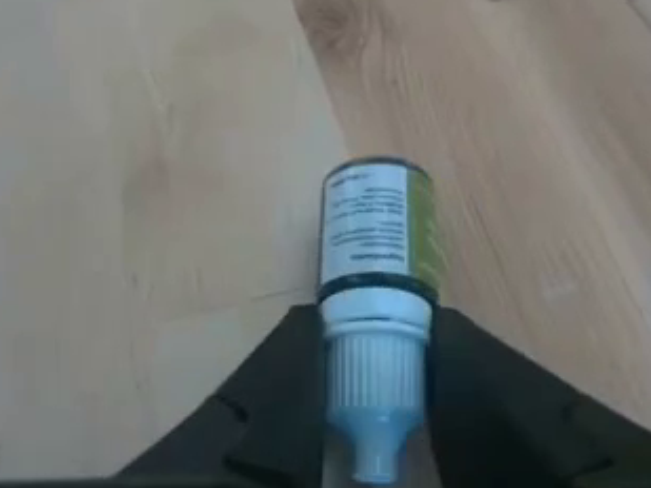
Prompt: Length of the vial located at (378, 211) (centimeters)?
Response: In real life, the vial located at (378, 211) is about 4.9 centimetres long.

Prompt: Could you tell me the width of the vial located at (378, 211) (centimeters)?
Response: A gripper closing on the vial located at (378, 211) needs an opening of about 1.5 centimetres.

Prompt: Guess how far the vial located at (378, 211) is from the lens. I need it in centimeters.
Response: The camera is separated from the vial located at (378, 211) by 10.5 centimetres.

